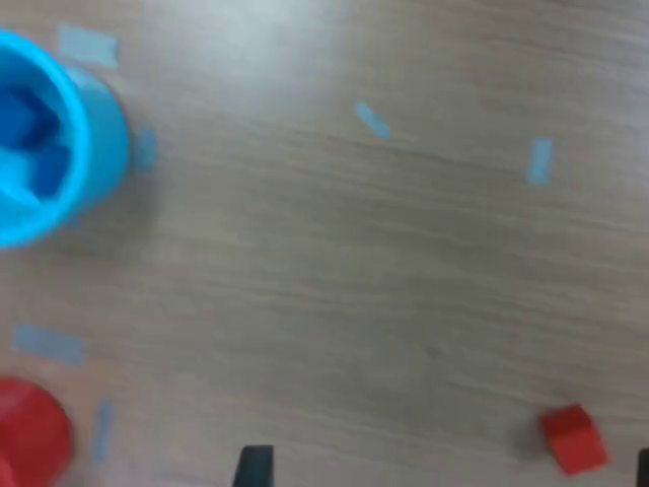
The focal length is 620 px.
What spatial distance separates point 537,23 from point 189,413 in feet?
0.96

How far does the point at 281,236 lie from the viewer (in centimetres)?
35.1

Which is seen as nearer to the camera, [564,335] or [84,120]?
[84,120]

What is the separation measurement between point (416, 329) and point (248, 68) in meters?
0.17

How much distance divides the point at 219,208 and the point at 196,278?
43mm

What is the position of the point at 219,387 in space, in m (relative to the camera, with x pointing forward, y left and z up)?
(0.370, 0.062, -0.084)

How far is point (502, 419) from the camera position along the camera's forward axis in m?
0.36

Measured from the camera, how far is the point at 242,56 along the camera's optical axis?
0.33m

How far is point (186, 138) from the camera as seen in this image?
34.4cm

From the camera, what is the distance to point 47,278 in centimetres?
36.3

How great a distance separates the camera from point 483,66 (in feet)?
1.08

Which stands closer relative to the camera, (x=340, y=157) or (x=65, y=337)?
(x=340, y=157)

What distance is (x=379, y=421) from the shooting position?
1.209 ft

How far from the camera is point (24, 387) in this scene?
37.1 centimetres

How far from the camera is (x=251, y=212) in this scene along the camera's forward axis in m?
0.35

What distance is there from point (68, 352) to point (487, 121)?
0.28m

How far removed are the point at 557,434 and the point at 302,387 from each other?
144 millimetres

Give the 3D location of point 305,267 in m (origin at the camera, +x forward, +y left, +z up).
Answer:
(0.354, 0.010, -0.013)

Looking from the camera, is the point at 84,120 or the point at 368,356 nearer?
the point at 84,120

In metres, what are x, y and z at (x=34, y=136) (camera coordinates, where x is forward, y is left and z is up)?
(0.331, 0.152, 0.058)

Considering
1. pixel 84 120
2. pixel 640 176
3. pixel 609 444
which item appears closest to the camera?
pixel 84 120

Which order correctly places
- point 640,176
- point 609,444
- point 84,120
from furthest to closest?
point 609,444 > point 640,176 > point 84,120

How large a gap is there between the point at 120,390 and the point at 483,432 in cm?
21.7
